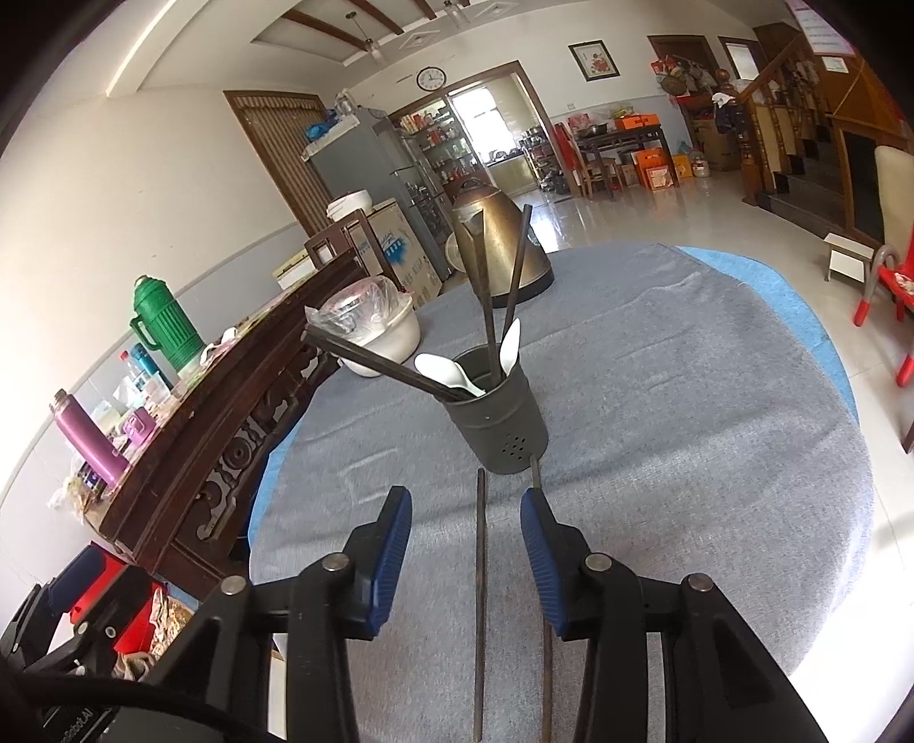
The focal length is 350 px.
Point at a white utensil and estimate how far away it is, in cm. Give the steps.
Position in the image: (443, 370)
Endpoints: (415, 357), (472, 383)
Span in the image = √((472 - 415)² + (383 - 357)²) = 63 px
Actual span ≈ 5.7 cm
Distance = focal length × actual span / span in the image = 350 × 5.7 / 63 = 31.7 cm
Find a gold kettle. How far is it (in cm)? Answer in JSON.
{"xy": [477, 197], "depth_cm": 52.4}
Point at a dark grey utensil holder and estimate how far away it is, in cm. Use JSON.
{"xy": [502, 427], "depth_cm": 29.5}
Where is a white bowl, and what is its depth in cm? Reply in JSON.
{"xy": [360, 199], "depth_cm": 206.6}
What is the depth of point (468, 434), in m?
0.311
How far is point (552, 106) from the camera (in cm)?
307.0
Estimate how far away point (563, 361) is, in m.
0.425
